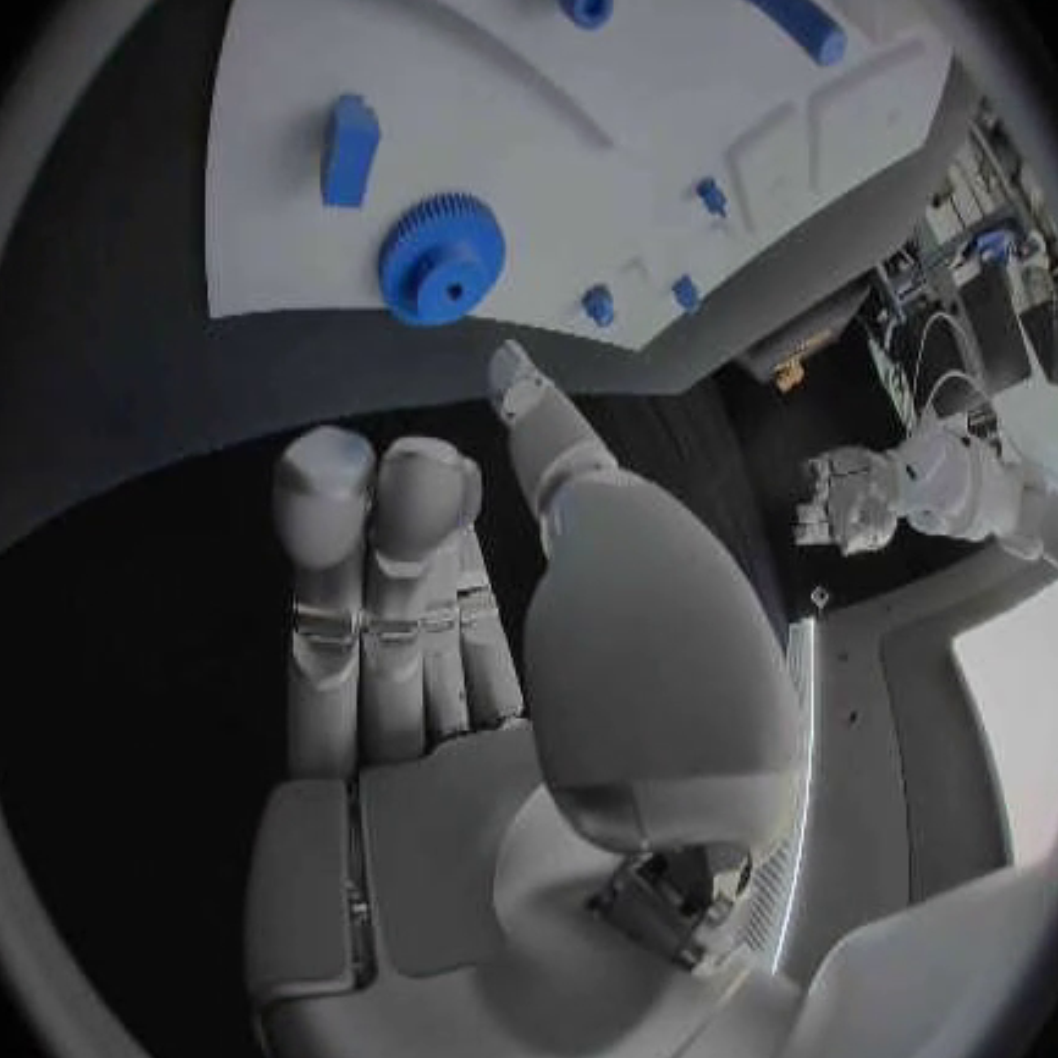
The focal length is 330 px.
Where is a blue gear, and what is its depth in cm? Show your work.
Position in the image: (448, 252)
Edge pixels: (442, 194), (442, 323)
Apparent size = 323 - 194 = 129 px
True size: about 4.9 cm
Depth = focal length * true size / apparent size = 330 * 4.9 / 129 = 12.5 cm
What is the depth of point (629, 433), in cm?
122.4
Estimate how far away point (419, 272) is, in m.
0.120
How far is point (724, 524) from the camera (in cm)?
169.5
